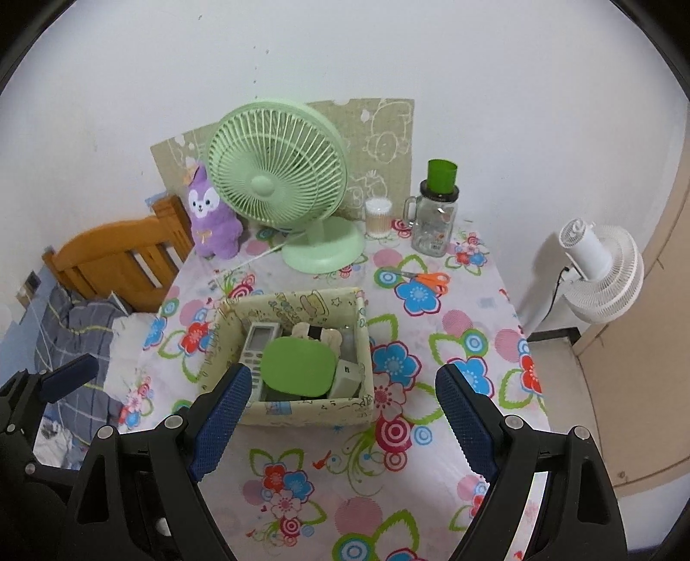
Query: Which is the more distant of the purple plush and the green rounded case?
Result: the purple plush
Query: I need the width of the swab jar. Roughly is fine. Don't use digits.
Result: two inches
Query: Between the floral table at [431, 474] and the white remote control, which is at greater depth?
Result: the white remote control
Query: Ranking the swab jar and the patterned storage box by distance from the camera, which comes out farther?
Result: the swab jar
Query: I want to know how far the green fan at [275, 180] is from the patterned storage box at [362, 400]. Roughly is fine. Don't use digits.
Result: eleven inches
